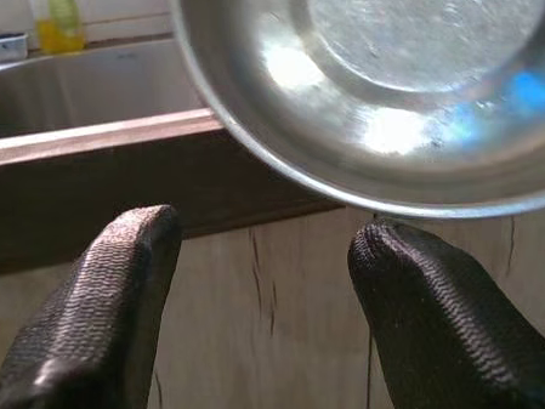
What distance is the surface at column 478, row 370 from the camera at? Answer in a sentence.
The surface at column 478, row 370 is at a depth of 0.064 m.

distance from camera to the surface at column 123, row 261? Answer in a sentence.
The surface at column 123, row 261 has a depth from the camera of 0.072 m.

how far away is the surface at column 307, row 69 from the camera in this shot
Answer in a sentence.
Judging by eye, the surface at column 307, row 69 is 0.178 m from the camera.

